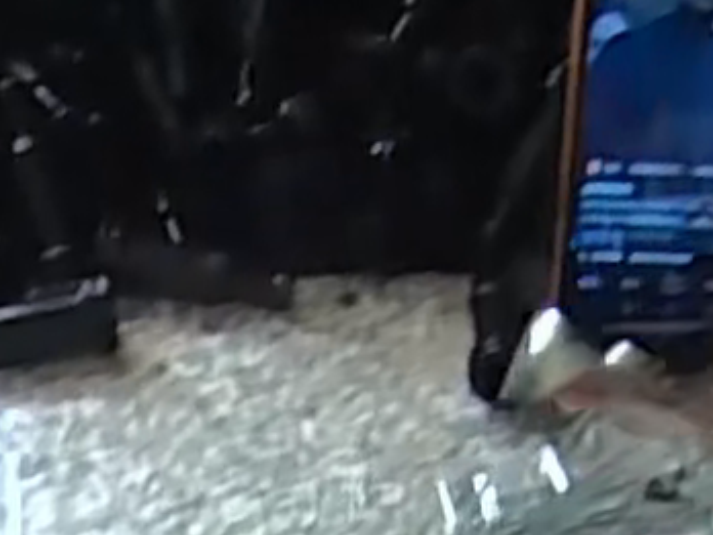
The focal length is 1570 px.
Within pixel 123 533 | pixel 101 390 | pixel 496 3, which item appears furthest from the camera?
pixel 496 3

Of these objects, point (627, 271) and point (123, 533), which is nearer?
point (123, 533)

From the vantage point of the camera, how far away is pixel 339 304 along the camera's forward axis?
544 mm

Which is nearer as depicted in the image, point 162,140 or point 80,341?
point 80,341

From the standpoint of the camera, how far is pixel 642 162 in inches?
19.62

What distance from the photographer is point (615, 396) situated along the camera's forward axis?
1.181 feet

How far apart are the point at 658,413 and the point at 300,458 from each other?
15.6cm

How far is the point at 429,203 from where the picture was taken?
54.4 cm

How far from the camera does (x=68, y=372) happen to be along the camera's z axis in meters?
0.505

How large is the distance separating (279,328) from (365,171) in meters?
0.061

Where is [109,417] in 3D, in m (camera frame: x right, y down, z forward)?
(-0.076, 0.046, 0.491)

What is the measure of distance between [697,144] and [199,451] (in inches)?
7.24

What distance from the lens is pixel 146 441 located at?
484 millimetres

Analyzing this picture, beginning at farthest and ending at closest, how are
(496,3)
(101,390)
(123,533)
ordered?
(496,3), (101,390), (123,533)

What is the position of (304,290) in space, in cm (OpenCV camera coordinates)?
(-1.8, 0.8, 54.7)

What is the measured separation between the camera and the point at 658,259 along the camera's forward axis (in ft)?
1.667

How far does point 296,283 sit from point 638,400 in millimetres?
208

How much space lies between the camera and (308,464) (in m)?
0.483

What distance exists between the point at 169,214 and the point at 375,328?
0.290 feet

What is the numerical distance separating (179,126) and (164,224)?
35mm

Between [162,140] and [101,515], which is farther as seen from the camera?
[162,140]

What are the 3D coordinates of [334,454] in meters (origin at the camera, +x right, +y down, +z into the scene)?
(-0.007, 0.057, 0.488)

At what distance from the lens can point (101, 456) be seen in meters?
0.479
